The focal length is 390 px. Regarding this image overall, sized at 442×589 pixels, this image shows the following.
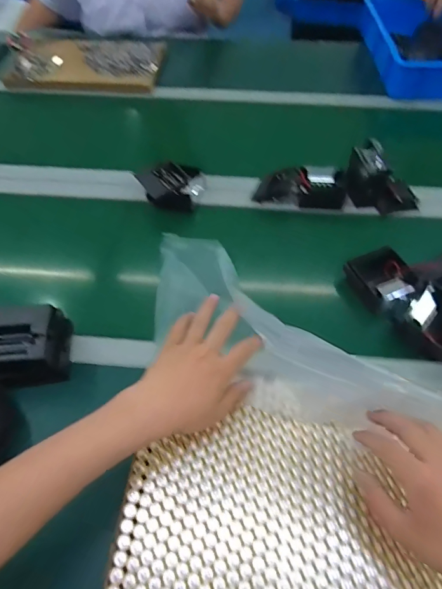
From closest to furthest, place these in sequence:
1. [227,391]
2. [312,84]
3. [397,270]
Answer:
[227,391], [397,270], [312,84]

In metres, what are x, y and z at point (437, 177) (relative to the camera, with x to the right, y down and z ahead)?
(0.655, -0.354, 1.175)

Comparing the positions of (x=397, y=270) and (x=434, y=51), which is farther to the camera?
(x=434, y=51)

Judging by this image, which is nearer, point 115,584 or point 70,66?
point 115,584

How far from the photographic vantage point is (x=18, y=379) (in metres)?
0.500

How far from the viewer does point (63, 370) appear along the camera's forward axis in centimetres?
52.2

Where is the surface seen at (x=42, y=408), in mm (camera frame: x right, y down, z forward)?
(-240, 154, 524)

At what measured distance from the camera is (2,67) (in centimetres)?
106.3

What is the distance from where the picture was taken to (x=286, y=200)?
0.739m

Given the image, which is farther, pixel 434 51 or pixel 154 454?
pixel 434 51

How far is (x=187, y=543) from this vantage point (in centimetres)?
39.8

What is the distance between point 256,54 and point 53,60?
0.591 meters

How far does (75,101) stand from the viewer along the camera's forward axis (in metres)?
1.102

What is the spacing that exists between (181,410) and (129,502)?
5.05 inches

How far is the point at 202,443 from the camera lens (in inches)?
17.78

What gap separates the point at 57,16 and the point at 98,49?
0.326 metres

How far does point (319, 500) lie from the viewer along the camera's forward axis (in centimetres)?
41.7

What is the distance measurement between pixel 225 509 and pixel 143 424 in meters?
0.140

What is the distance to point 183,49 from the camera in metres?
1.075

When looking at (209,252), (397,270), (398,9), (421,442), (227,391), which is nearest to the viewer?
(421,442)

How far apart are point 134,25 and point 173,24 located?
4.91 inches

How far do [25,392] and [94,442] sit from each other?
0.780 ft

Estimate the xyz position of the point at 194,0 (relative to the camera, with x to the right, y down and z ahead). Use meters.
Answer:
(-0.073, -0.810, 1.072)
